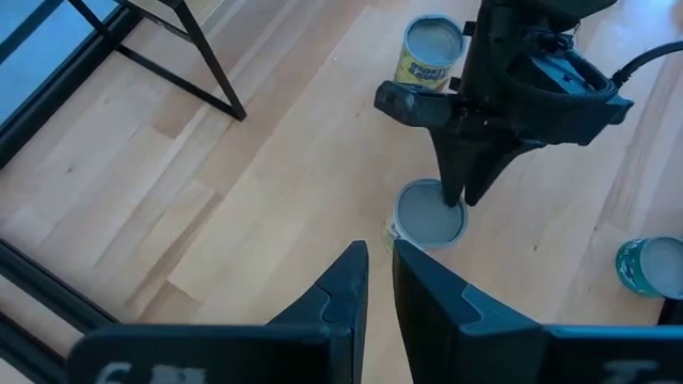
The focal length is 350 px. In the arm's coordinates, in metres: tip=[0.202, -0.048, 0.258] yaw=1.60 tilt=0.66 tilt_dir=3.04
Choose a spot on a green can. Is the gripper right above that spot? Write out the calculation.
Green can: at (648, 256)
Spot straight below the gripper: (330, 291)
Gap right in the picture: about 0.325 m
Gap up in the picture: about 0.032 m
Picture right, in the arm's axes = (cos(yaw), sin(yaw)) = (cos(1.60), sin(1.60)) = (-0.029, 1.000)
Picture up, in the arm's axes = (-sin(yaw), cos(yaw)) = (-1.000, -0.029)
Move = gap right * picture right + gap up * picture up = 0.325 * (-0.029, 1.000) + 0.032 * (-1.000, -0.029) = (-0.041, 0.324) m
New position = tip + move = (0.202, -0.048) + (-0.041, 0.324) = (0.161, 0.276) m
Distance to move = sqrt((-0.041)^2 + 0.324^2) = 0.327 m
Lined up (within 0.02 m)? 0.327 >= 0.02, so no
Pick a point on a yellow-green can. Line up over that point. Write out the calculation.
Yellow-green can: at (432, 49)
Spot straight below the gripper: (330, 291)
Gap right in the picture: about 0.098 m
Gap up in the picture: about 0.237 m
Picture right, in the arm's axes = (cos(yaw), sin(yaw)) = (cos(1.60), sin(1.60)) = (-0.029, 1.000)
Picture up, in the arm's axes = (-sin(yaw), cos(yaw)) = (-1.000, -0.029)
Move = gap right * picture right + gap up * picture up = 0.098 * (-0.029, 1.000) + 0.237 * (-1.000, -0.029) = (-0.240, 0.091) m
New position = tip + move = (0.202, -0.048) + (-0.240, 0.091) = (-0.038, 0.043) m
Distance to move = sqrt((-0.240)^2 + 0.091^2) = 0.257 m
Lined up already (within 0.02 m)? 0.257 >= 0.02, so no
